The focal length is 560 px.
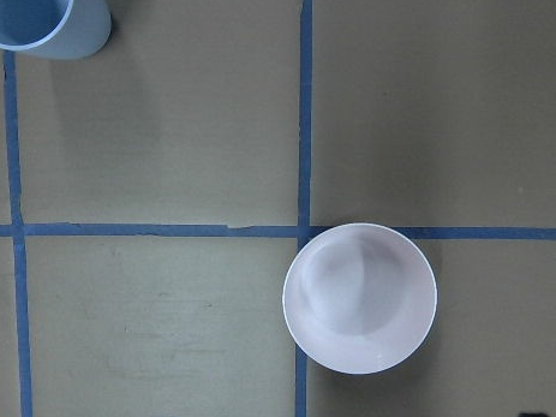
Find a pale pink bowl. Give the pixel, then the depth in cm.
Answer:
(359,299), 46.5 cm

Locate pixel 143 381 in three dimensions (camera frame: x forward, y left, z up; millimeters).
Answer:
(492, 117, -151)

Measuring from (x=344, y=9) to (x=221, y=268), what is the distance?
23.2 cm

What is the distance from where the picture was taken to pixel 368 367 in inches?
17.00

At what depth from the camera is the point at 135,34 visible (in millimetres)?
454

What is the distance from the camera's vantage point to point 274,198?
0.467 metres

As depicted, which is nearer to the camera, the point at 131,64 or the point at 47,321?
the point at 131,64

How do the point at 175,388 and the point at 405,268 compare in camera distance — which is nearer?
the point at 405,268

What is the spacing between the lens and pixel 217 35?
451 mm

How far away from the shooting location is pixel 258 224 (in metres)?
0.470

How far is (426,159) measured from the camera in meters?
0.456

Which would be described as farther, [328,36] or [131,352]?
[131,352]

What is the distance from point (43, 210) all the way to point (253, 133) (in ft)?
0.611

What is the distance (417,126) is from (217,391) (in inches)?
11.12

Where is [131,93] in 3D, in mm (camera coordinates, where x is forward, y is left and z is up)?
(461, 117, 93)

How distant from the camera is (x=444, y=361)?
478 millimetres

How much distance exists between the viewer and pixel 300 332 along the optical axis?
443mm

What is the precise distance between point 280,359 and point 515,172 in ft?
0.831
